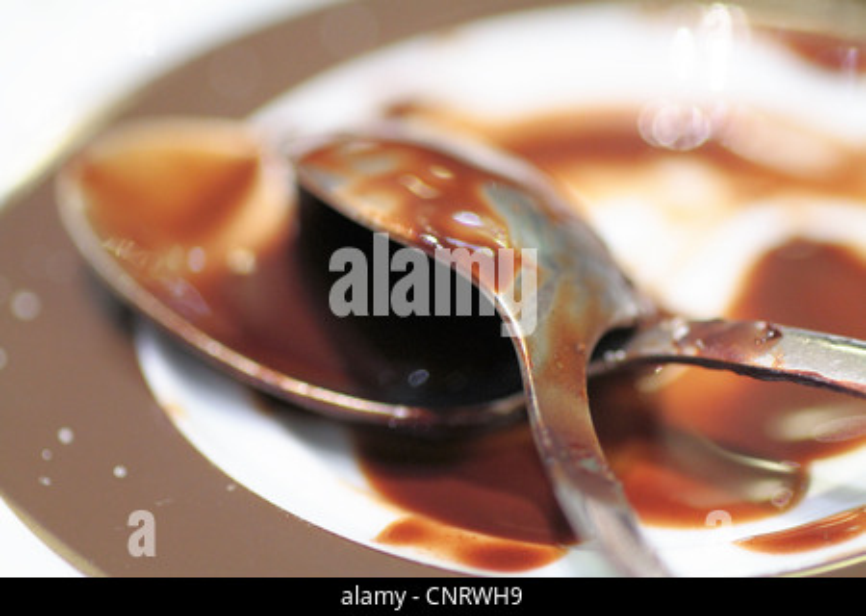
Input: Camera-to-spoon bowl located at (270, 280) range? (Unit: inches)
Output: 5.3
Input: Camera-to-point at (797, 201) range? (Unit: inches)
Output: 5.8
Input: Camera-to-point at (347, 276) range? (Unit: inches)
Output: 5.1
